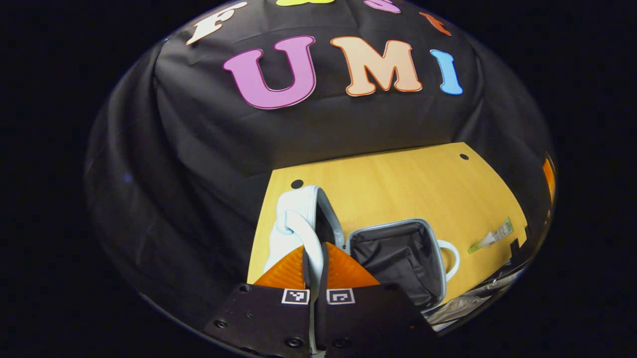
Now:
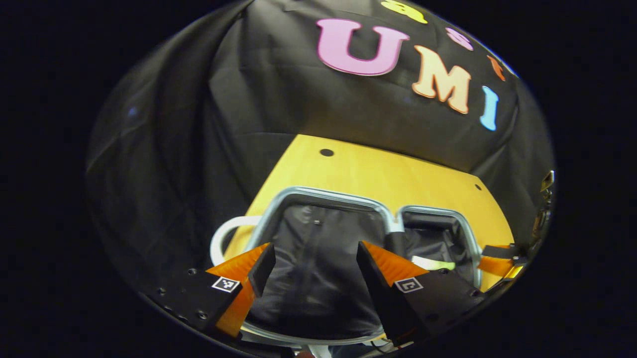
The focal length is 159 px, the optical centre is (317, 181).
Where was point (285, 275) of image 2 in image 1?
hidden
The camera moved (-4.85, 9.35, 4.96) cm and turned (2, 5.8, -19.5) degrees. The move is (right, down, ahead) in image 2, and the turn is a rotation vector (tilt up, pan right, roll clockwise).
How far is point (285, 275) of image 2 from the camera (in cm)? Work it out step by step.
Same point in image 1: hidden, so can't triangulate
Depth: about 20.9 cm
